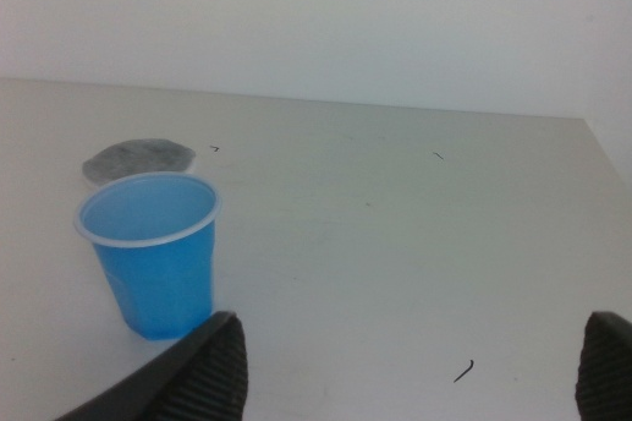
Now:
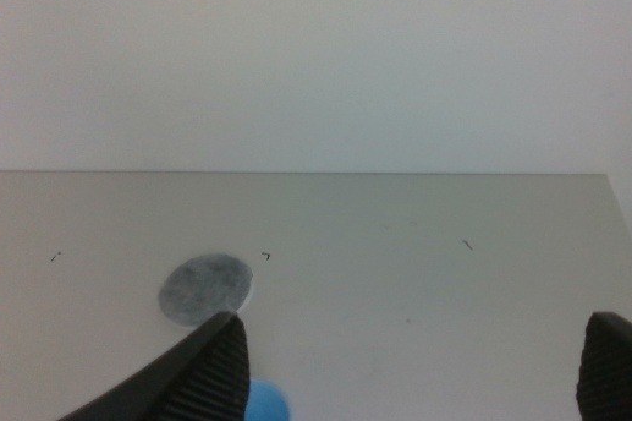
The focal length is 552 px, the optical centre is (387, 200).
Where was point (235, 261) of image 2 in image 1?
[178, 146]
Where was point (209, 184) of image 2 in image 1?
[163, 96]
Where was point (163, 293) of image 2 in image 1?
[89, 163]
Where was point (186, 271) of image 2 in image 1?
[120, 149]
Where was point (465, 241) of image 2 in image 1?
[436, 153]
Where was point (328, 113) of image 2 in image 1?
[301, 27]
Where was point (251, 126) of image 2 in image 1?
[218, 37]
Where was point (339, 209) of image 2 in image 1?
[302, 123]
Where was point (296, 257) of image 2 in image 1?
[249, 151]
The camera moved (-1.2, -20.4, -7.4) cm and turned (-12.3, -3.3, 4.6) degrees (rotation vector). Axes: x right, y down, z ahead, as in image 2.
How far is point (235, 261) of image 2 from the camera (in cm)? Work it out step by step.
In image 1: (178, 146)
Lens distortion: small
Corrected for the turn = (178, 146) rotated by (12.3, 3.3, -4.6) degrees = (197, 41)
Disparity in y = 41 − 261 = -220 px
Pixels from centre = 41 − 200 = -159 px
Depth = (focal length × move down − pixels from centre × move ahead) ÷ disparity = (552 × (-20.4) − (-159) × (-7.4)) ÷ (-220) = (-11260.8 − 1176.6) ÷ (-220) = -12437.4 ÷ (-220) = 56.5 cm
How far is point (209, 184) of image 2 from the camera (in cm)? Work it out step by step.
In image 1: (163, 96)
Lens distortion: small
Corrected for the turn = (163, 96) rotated by (12.3, 3.3, -4.6) degrees = (174, -11)
Disparity in y = -11 − 184 = -195 px
Pixels from centre = -11 − 200 = -211 px
Depth = (focal length × move down − pixels from centre × move ahead) ÷ disparity = (552 × (-20.4) − (-211) × (-7.4)) ÷ (-195) = (-11260.8 − 1561.4) ÷ (-195) = -12822.2 ÷ (-195) = 65.8 cm
